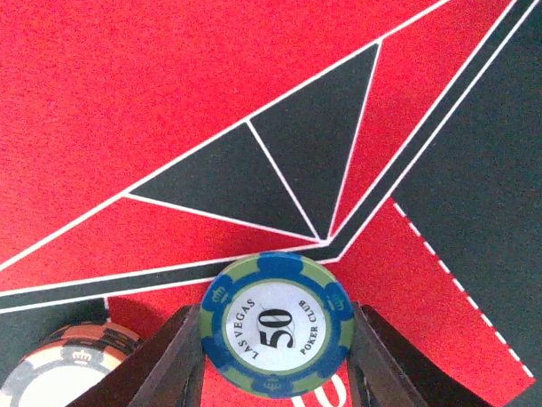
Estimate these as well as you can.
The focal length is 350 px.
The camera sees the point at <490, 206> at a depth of 10.3 centimeters.
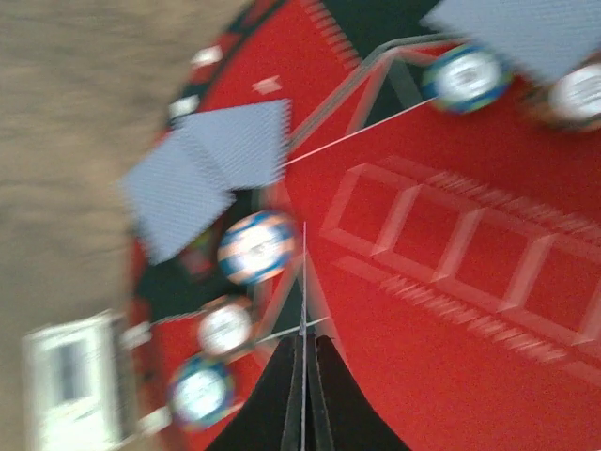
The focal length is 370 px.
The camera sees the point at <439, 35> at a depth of 22.7 centimeters.
